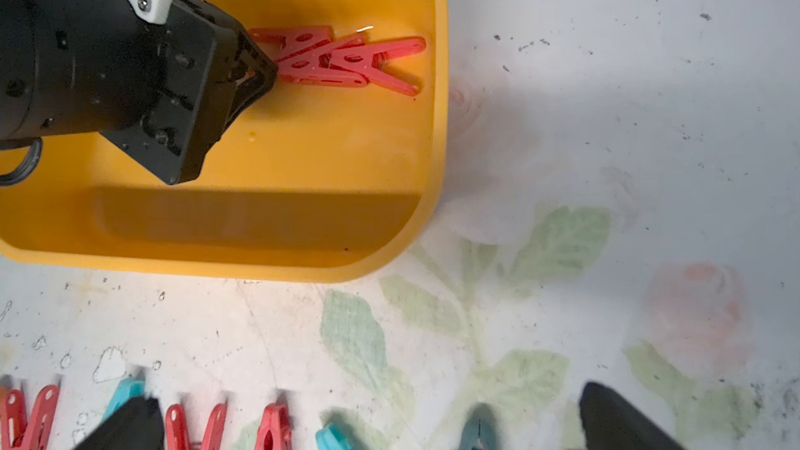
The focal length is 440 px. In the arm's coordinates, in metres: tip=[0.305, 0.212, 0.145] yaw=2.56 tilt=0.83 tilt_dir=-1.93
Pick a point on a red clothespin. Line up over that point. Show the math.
Red clothespin: at (273, 449)
Where the gripper would land: (425, 363)
Gap right in the image ≈ -0.079 m
Gap up in the image ≈ -0.039 m
Image right, in the arm's axes = (cos(yaw), sin(yaw)) = (cos(2.56), sin(2.56)) = (-0.836, 0.549)
Image up, in the arm's axes = (-sin(yaw), cos(yaw)) = (-0.549, -0.836)
Move = gap right × image right + gap up × image up = -0.079 × (-0.836, 0.549) + (-0.039) × (-0.549, -0.836) = (0.087, -0.011) m
Target = tip + move = (0.305, 0.212) + (0.087, -0.011) = (0.392, 0.201) m
Distance to move = √(0.087² + (-0.011)²) = 0.088 m
Already lined up (within 0.02 m)? 0.088 ≥ 0.02, so no
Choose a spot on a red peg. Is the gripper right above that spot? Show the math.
Red peg: at (24, 439)
Where the gripper would land: (425, 363)
Gap right in the image ≈ -0.233 m
Gap up in the image ≈ -0.042 m
Image right, in the arm's axes = (cos(yaw), sin(yaw)) = (cos(2.56), sin(2.56)) = (-0.836, 0.549)
Image up, in the arm's axes = (-sin(yaw), cos(yaw)) = (-0.549, -0.836)
Move = gap right × image right + gap up × image up = -0.233 × (-0.836, 0.549) + (-0.042) × (-0.549, -0.836) = (0.218, -0.093) m
Target = tip + move = (0.305, 0.212) + (0.218, -0.093) = (0.523, 0.119) m
Distance to move = √(0.218² + (-0.093)²) = 0.237 m
Lined up (within 0.02 m)? 0.237 ≥ 0.02, so no
